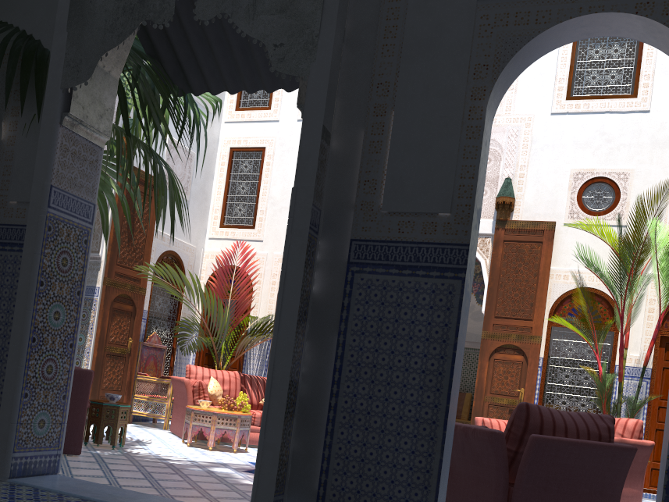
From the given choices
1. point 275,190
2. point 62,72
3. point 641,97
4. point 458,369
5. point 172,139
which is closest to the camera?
point 458,369

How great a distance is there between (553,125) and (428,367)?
5.39 meters

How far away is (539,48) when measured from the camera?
2.48 metres

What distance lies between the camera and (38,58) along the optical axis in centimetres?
331

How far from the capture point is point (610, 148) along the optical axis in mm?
6966

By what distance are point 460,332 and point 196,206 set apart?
6.19 m

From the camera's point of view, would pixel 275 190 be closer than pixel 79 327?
No

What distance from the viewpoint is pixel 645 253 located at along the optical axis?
620cm

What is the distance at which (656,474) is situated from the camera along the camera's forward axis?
20.1 ft

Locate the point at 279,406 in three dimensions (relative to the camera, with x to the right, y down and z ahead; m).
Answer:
(-0.19, 0.52, 2.26)

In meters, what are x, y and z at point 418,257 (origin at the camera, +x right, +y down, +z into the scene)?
(0.30, 0.03, 2.52)

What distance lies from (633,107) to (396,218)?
5.27 metres

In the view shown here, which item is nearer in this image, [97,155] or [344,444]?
[344,444]

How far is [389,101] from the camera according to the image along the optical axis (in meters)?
2.70

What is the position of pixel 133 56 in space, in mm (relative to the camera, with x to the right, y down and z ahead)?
(-1025, -971, 3657)

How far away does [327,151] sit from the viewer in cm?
272

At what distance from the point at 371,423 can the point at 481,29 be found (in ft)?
4.82

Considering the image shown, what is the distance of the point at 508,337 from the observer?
22.2 ft

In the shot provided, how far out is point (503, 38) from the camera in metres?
2.60

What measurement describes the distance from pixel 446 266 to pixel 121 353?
4972mm

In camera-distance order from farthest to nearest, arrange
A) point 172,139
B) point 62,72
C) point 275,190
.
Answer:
1. point 275,190
2. point 172,139
3. point 62,72

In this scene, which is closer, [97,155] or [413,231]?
[413,231]

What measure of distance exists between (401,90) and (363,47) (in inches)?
10.3
